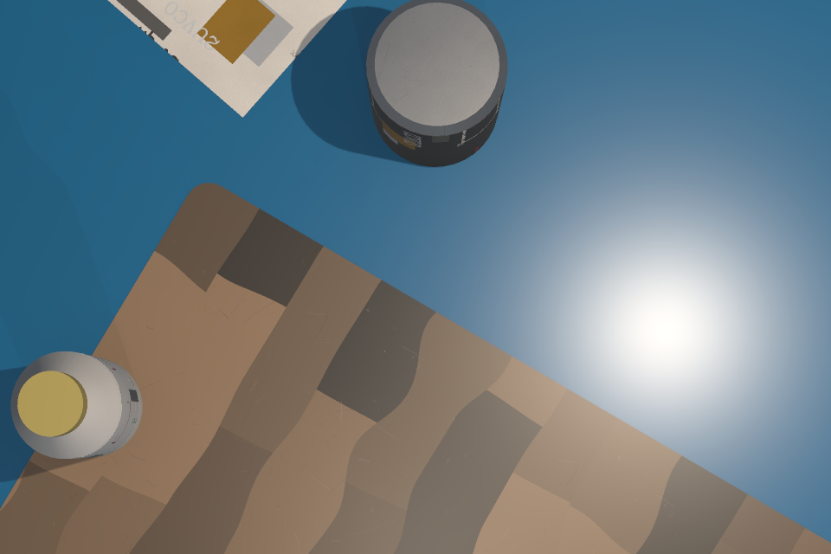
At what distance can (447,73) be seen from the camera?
97.5 centimetres

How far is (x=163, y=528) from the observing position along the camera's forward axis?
1.080 m

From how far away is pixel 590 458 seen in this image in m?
1.082

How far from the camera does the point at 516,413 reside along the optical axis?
108.4cm

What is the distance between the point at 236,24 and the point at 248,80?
30 mm

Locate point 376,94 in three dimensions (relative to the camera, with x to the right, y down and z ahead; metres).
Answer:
(-0.018, -0.085, 0.977)

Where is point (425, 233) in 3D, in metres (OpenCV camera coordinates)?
(0.005, -0.023, 1.092)

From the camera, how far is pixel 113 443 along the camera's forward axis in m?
1.037

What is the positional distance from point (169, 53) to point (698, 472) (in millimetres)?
350

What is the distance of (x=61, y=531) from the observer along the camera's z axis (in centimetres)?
108.0

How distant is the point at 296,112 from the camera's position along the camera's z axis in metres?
1.097

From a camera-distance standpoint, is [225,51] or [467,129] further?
[225,51]

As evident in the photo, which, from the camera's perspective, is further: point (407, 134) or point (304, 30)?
point (304, 30)

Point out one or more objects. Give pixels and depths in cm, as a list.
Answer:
- can [436, 80]: 97.5 cm

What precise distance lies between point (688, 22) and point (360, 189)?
19.3 cm

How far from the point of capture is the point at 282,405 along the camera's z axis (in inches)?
42.70

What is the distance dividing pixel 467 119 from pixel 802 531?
28.8 cm
